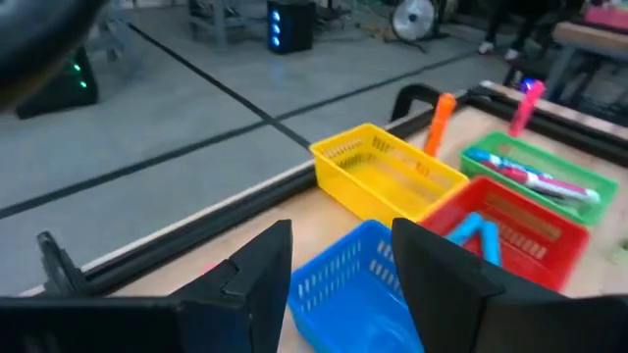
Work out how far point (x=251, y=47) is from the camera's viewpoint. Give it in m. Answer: I'd say 3.517 m.
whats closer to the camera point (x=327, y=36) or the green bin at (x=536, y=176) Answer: The closer one is the green bin at (x=536, y=176).
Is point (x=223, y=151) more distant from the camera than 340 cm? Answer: No
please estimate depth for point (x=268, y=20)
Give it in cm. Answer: Point (x=268, y=20) sits about 328.5 cm away.
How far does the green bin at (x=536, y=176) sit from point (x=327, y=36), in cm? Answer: Looks like 410.5 cm.
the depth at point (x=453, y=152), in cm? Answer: Maybe 50.5 cm.
